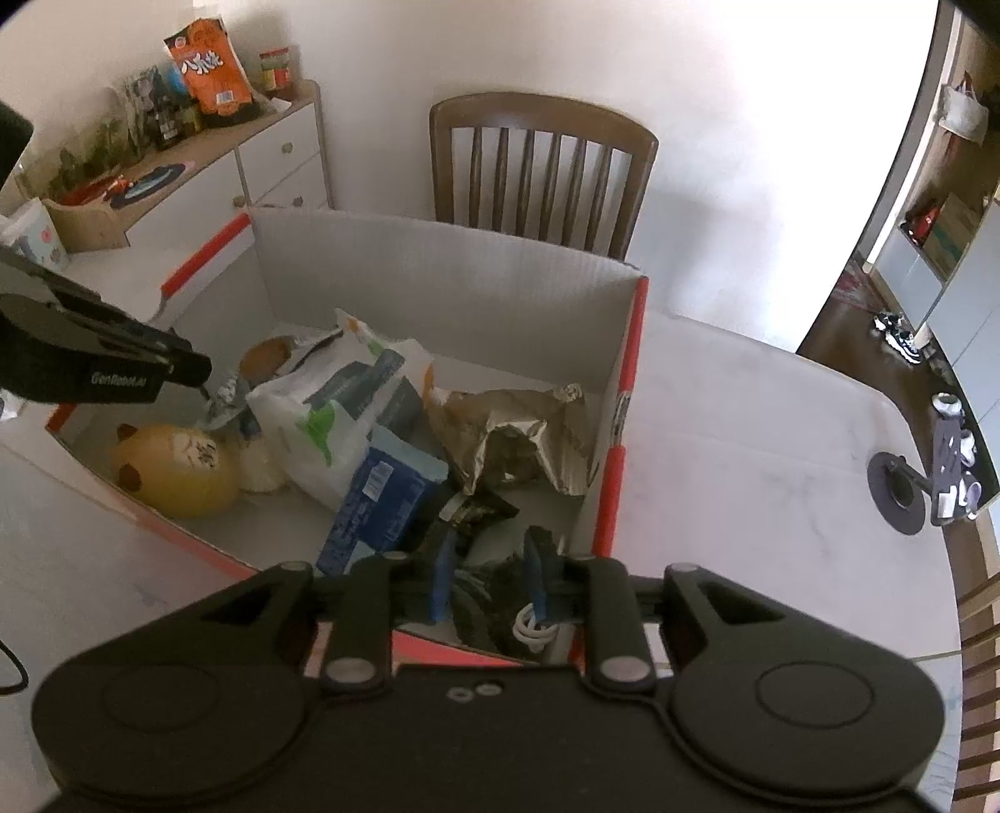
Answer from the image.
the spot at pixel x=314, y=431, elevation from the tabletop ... 7 cm
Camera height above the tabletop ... 25 cm
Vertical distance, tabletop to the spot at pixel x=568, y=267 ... 10 cm
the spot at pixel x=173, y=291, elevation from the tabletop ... 10 cm
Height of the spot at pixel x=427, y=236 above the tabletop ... 10 cm
